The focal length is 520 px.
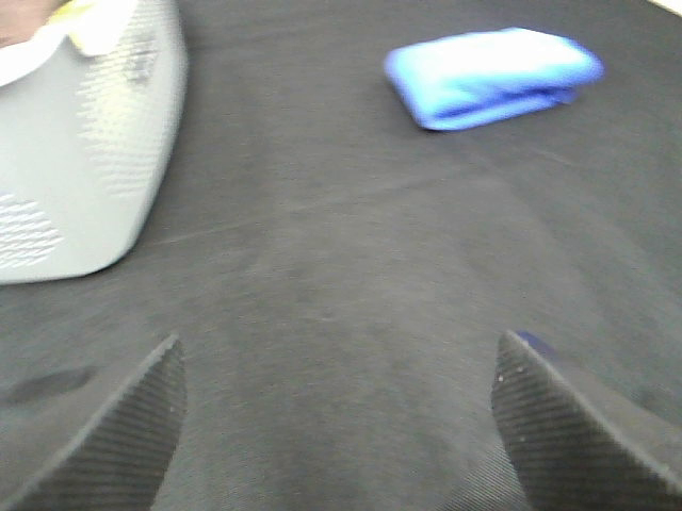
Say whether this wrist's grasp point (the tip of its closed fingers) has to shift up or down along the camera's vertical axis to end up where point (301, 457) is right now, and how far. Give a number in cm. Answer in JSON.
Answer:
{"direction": "down", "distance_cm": 11.3}

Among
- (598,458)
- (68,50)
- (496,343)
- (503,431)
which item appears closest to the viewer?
(598,458)

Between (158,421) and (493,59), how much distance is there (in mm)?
513

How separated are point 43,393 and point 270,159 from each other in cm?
27.2

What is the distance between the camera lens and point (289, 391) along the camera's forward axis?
0.367 meters

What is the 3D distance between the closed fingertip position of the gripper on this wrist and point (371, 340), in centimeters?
27.6

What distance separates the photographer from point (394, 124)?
0.546m

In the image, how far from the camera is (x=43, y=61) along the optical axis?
0.301m

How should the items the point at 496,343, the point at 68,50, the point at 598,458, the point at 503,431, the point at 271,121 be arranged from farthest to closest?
the point at 271,121, the point at 496,343, the point at 68,50, the point at 503,431, the point at 598,458

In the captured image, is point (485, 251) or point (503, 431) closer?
point (503, 431)

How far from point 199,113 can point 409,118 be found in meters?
0.221

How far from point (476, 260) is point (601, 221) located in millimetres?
122

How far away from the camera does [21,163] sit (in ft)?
1.070

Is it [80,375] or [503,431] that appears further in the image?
[80,375]

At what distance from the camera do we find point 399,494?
1.069 ft

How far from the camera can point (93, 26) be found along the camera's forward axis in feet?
1.249

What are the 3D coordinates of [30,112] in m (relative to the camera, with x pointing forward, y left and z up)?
(0.306, 0.178, 0.069)

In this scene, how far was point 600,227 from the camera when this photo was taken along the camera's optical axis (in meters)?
0.460

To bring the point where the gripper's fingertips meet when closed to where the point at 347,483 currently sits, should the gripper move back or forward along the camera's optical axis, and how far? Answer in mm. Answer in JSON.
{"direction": "forward", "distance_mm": 209}

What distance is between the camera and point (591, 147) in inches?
20.60

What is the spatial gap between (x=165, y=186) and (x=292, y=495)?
0.294 meters

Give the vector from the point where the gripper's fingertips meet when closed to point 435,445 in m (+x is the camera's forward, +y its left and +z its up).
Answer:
(0.223, -0.063, -0.107)

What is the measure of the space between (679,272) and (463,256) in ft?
0.567

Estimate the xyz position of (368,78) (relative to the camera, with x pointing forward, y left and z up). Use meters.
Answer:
(0.595, -0.033, 0.174)

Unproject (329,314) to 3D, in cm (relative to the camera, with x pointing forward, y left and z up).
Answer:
(40.5, 0.7, -6.4)

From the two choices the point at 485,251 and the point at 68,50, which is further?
the point at 485,251

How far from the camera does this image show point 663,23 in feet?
2.176
